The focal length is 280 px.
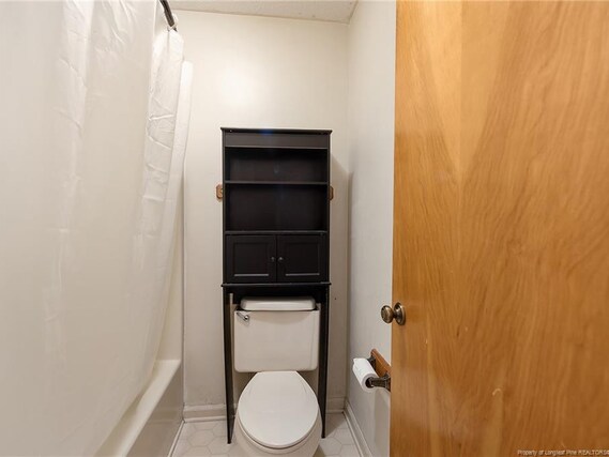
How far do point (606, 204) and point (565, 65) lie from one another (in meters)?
0.16

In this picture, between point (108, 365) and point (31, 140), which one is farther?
point (108, 365)

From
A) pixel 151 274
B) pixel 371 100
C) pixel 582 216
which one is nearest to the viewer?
pixel 582 216

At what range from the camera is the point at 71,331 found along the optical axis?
61 cm

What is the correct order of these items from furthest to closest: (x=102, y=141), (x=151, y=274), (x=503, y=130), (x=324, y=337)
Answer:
(x=324, y=337) → (x=151, y=274) → (x=102, y=141) → (x=503, y=130)

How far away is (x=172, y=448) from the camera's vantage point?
1382 millimetres

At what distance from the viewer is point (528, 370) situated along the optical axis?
39 centimetres

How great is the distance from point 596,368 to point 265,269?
4.04ft

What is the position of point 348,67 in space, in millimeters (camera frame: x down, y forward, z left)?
(-942, 1676, -253)

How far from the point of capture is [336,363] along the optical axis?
1.72m

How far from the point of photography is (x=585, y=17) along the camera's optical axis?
321 mm

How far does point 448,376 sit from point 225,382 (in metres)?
1.37

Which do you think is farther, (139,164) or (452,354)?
(139,164)

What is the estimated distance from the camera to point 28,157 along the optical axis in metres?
0.49

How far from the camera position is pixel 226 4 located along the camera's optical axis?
1523mm

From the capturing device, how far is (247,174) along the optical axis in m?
1.58

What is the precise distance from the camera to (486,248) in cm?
46

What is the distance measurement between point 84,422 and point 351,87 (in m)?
1.79

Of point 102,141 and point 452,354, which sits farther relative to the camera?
point 102,141

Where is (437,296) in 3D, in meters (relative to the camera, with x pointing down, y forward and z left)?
(0.14, 0.58, -0.26)

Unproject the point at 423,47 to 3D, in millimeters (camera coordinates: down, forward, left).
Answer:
(-399, 639, -260)

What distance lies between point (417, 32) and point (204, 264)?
1428mm

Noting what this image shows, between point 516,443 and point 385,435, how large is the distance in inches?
34.7
